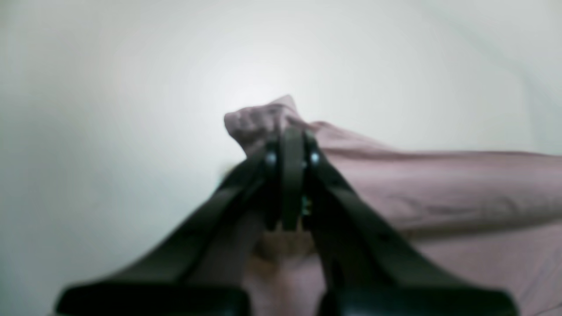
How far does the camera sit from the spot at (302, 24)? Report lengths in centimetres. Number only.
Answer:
21.6
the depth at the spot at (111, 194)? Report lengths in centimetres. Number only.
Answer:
16.0
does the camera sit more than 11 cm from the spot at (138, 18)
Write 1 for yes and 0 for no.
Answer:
1
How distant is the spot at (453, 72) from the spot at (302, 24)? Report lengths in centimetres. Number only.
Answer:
15.8
